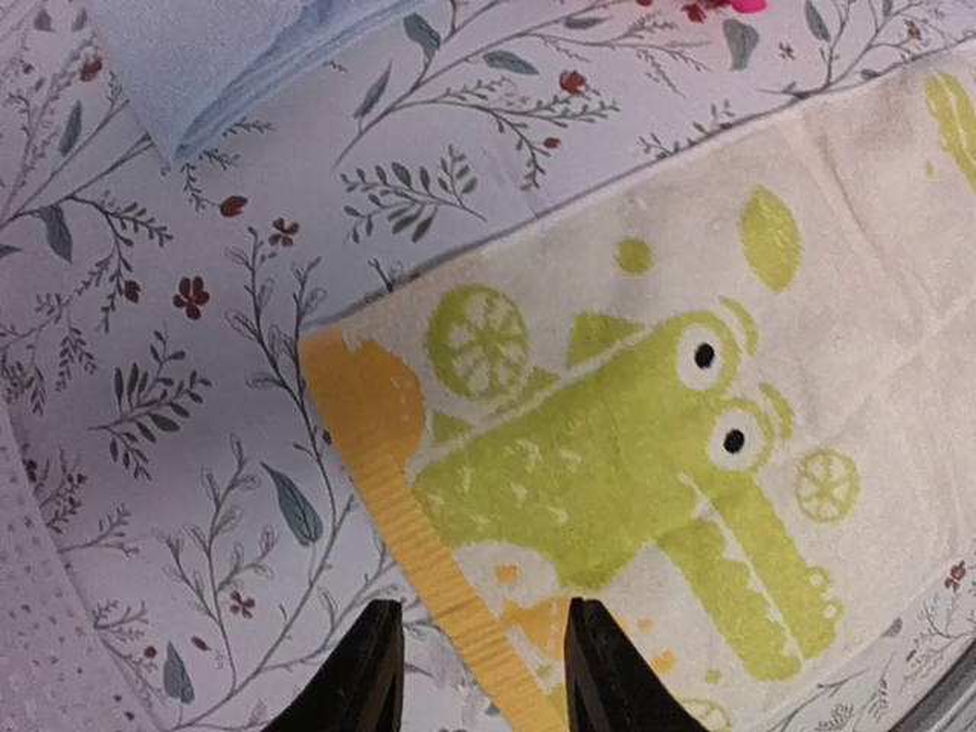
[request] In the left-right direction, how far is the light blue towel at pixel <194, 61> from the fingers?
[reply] left 11.4 centimeters
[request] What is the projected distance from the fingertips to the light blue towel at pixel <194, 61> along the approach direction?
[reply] 13.1 centimeters
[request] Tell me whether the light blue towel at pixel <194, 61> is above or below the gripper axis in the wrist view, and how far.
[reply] up 12.4 centimeters
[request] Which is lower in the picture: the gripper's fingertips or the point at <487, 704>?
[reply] the point at <487, 704>
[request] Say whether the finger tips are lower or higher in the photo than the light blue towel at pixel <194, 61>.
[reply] lower
